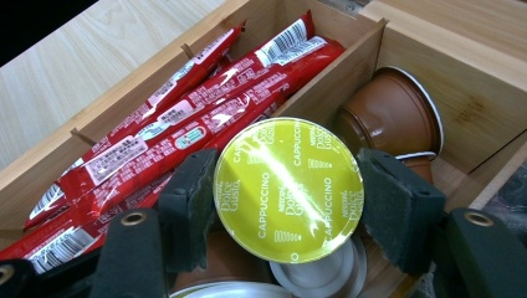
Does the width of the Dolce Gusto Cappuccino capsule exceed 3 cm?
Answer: Yes
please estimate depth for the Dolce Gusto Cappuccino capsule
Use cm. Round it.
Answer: 8 cm
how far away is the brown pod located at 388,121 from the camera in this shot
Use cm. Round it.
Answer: 12 cm
